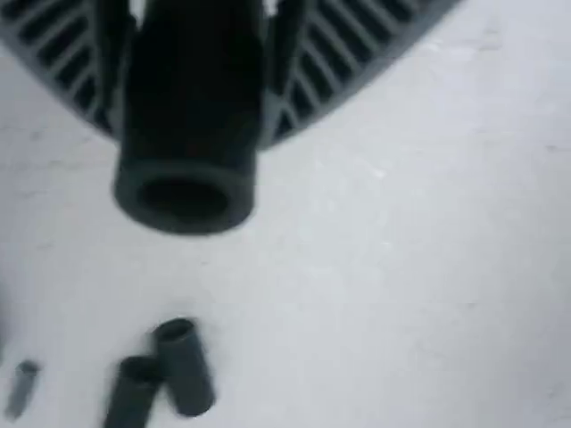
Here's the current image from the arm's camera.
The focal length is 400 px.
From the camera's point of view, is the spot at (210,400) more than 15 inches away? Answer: no
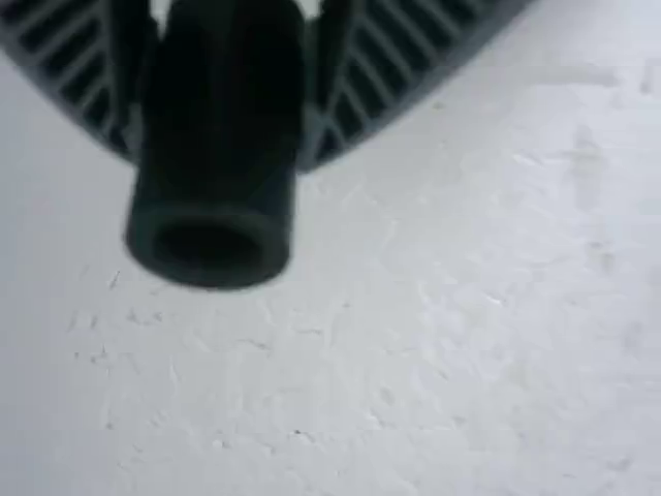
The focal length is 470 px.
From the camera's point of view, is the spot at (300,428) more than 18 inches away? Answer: no
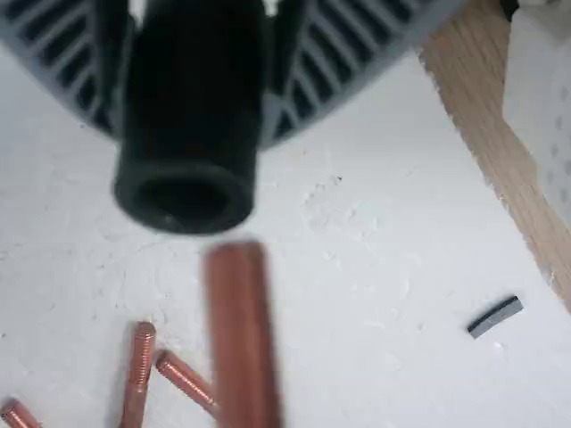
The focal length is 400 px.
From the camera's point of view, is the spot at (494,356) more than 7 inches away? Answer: yes
